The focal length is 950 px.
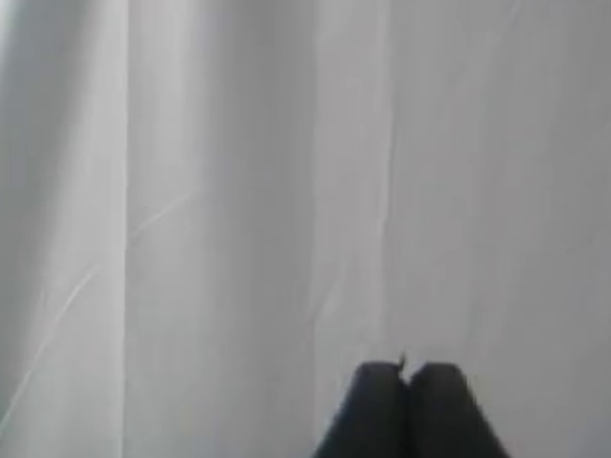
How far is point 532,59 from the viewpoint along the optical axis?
70.4 centimetres

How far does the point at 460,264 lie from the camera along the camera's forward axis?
770 mm

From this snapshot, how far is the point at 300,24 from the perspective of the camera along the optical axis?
0.771 m

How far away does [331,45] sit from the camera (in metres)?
0.766

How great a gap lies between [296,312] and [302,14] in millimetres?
256

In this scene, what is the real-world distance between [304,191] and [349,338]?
13.2 cm

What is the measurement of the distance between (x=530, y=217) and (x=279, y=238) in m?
0.219

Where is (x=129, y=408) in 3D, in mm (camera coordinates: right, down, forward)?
(-164, 167, 936)

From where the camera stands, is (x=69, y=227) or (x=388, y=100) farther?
(x=69, y=227)

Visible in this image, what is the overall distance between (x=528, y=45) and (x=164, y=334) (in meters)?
0.425

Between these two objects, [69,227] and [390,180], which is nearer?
[390,180]

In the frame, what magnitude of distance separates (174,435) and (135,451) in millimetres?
49

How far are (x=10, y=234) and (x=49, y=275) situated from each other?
5.2 centimetres

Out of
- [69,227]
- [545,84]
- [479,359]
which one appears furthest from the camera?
[69,227]

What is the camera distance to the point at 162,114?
835 millimetres

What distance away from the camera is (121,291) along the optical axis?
904 millimetres

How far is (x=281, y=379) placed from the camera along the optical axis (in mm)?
864

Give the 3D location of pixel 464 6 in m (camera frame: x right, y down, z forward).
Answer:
(0.120, -0.169, 0.714)

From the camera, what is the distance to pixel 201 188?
2.766 feet

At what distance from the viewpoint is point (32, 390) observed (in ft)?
3.184

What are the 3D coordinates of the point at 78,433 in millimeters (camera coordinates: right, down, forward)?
(-215, 195, 962)

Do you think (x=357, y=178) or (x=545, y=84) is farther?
(x=357, y=178)

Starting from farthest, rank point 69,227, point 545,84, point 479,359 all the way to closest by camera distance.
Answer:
point 69,227 → point 479,359 → point 545,84
